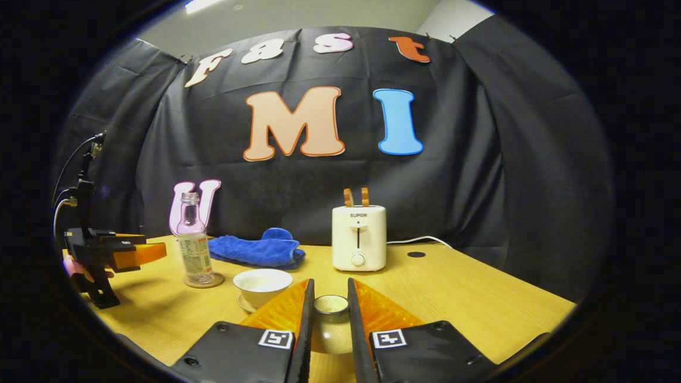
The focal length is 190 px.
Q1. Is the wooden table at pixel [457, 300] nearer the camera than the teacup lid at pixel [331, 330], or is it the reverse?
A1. teacup lid

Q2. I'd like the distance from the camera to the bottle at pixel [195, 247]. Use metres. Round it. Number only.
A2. 0.26

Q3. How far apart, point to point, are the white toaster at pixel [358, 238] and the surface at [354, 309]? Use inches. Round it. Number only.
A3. 12

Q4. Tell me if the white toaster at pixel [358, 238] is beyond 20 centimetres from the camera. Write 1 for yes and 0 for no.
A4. 1

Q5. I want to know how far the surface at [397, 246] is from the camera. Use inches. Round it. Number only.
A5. 24

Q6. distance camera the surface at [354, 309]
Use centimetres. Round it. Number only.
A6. 9

